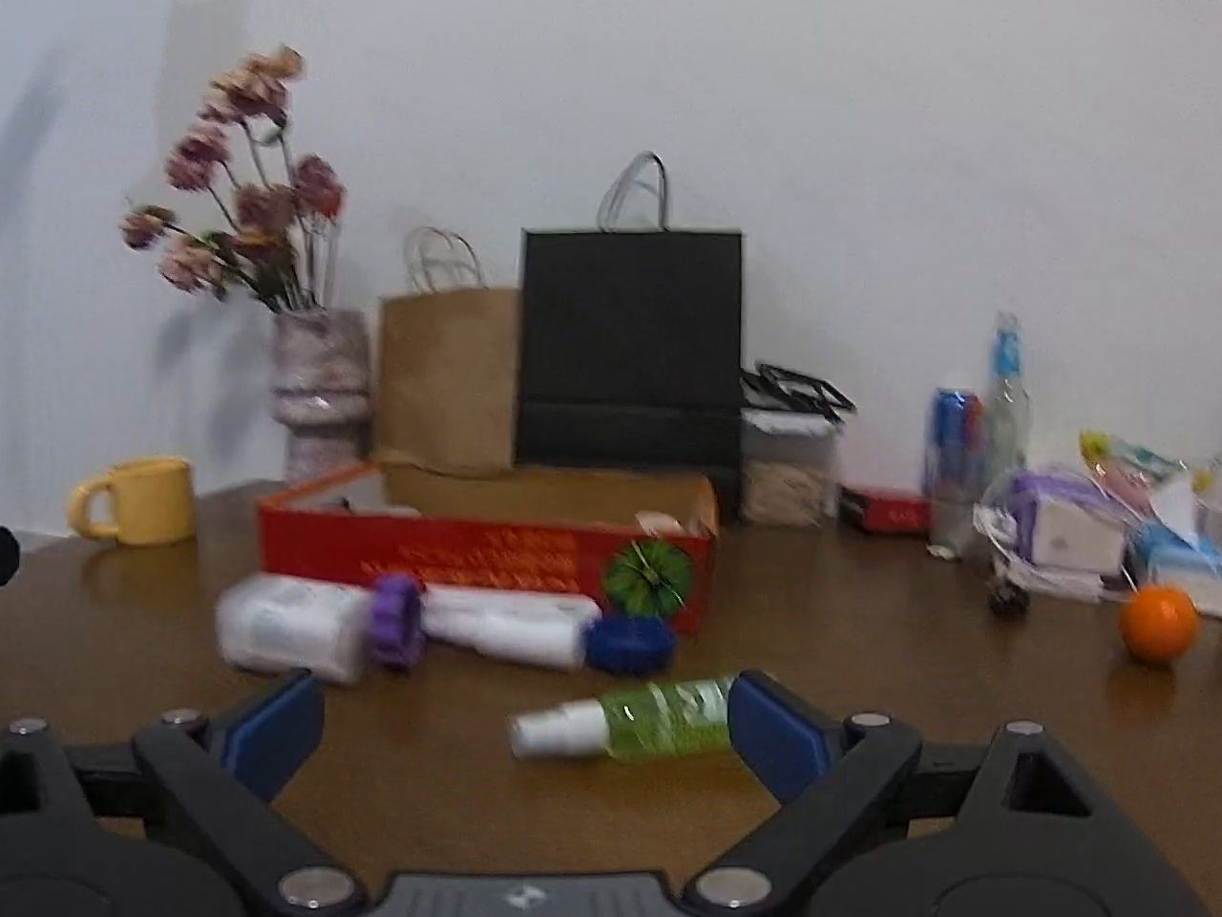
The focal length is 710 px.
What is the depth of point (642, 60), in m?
0.778
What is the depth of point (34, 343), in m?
1.156
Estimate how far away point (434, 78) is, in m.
0.853
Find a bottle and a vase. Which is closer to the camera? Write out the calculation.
Bottle: pixel (657, 720), depth ≈ 30.3 cm
Vase: pixel (323, 375), depth ≈ 86.0 cm
Compare the depths: 30.3 < 86.0
Closer to the camera: bottle
